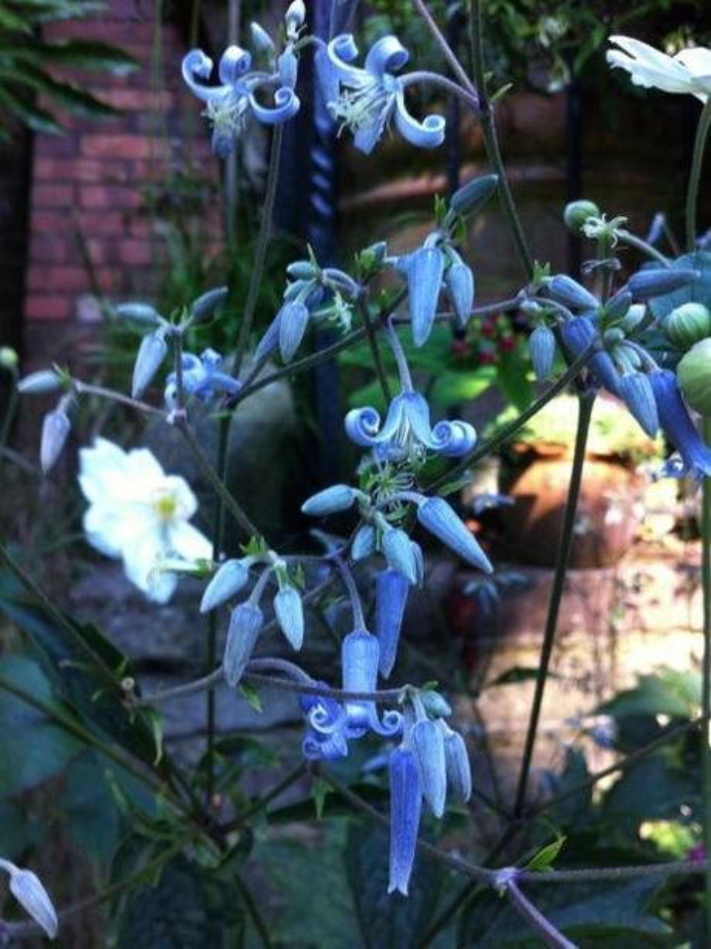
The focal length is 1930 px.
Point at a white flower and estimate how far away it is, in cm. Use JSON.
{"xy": [139, 515], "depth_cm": 71.1}
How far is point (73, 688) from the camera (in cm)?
66.8
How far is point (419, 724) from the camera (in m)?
0.499
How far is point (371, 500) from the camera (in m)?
0.531
